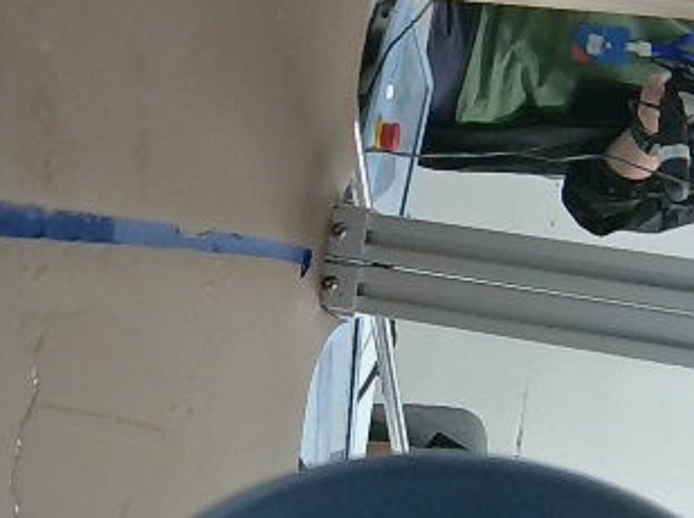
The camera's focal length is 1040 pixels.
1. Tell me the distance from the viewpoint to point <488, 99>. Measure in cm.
The distance from the camera to point <488, 99> is 160.5cm.
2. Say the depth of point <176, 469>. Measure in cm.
Looking through the camera, point <176, 469> is about 45.6cm away.
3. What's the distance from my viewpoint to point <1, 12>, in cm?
The distance from the camera to point <1, 12> is 28.4cm.
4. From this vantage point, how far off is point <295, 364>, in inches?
From where the picture was taken, point <295, 364> is about 24.0in away.
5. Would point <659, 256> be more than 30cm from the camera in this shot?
yes
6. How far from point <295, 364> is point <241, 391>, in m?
Between point <241, 391> and point <295, 364>, the distance is 0.087m.
